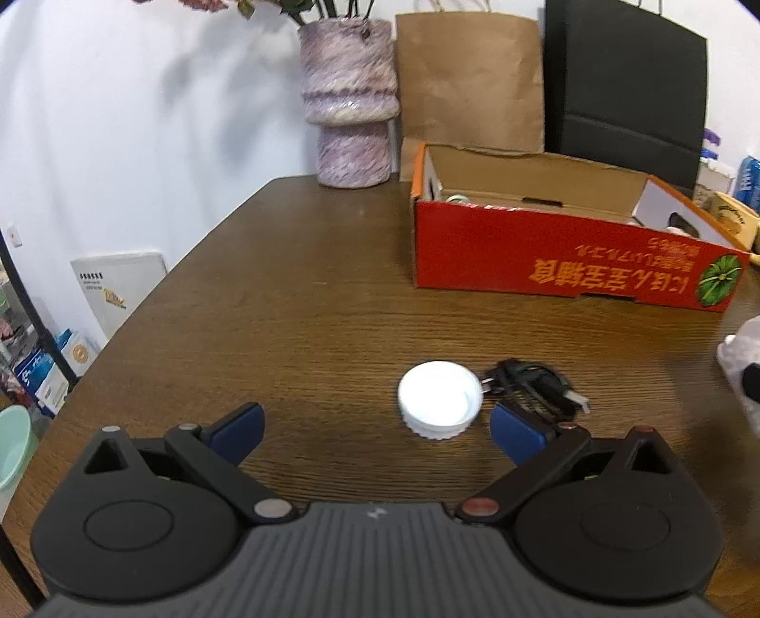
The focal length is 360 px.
If the open red box at (565, 256) were pushed to the right in the image, would it end up nearer the photo's centre? Answer: No.
Would the white cap at (439, 399) lead if the purple vase and the white cap at (439, 399) got reeled in toward the camera together? Answer: Yes.
Which side edge, left or right, could the open red box at (565, 256) reach with the shorter sideways trip? Answer: Right.
